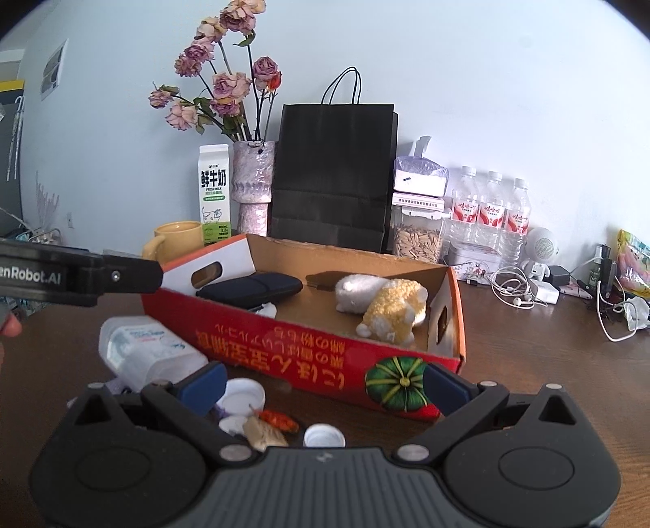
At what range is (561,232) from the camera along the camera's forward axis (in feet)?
1.79

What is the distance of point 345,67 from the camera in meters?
0.56

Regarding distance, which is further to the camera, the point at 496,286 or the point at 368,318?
the point at 496,286

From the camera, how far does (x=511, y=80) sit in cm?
45.3

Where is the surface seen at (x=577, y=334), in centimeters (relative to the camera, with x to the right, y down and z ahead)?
(41.6, 7.0, 36.7)

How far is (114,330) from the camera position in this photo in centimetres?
19.5

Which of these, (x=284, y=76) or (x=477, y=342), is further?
(x=284, y=76)

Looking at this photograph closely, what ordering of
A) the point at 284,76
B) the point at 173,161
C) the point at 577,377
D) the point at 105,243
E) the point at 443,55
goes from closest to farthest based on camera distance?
the point at 577,377, the point at 443,55, the point at 284,76, the point at 173,161, the point at 105,243

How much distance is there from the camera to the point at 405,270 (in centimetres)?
40.9

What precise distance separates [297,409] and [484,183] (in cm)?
59.2

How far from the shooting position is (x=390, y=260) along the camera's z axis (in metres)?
0.41

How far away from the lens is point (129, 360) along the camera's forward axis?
18.4cm

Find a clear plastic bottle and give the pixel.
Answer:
(150, 353)

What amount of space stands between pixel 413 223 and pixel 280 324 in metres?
0.41

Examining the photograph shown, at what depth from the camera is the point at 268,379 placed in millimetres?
263

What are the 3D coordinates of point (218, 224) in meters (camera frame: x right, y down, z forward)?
(-0.249, -0.155, 0.654)

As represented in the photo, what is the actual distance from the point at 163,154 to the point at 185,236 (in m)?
0.57

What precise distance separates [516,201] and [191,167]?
0.88m

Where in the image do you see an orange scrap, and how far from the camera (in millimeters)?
[278, 420], 205 millimeters
